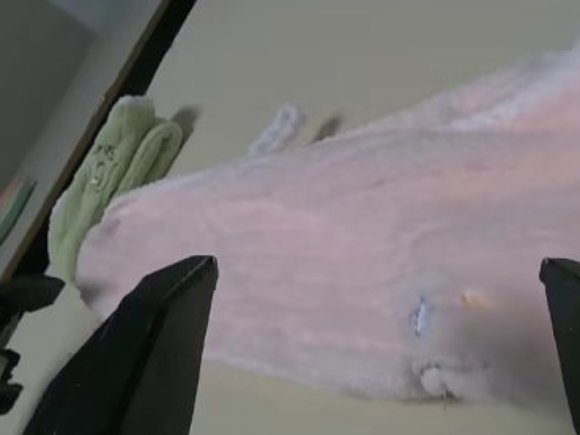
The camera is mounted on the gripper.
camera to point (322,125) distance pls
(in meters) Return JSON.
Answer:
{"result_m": 0.34}
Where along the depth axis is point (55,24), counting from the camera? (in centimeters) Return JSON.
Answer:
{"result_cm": 209}
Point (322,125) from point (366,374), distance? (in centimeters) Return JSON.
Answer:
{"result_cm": 18}
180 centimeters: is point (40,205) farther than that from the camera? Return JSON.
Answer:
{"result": false}
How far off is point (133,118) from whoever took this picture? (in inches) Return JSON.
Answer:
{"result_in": 23}
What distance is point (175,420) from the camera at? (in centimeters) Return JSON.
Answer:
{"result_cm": 10}
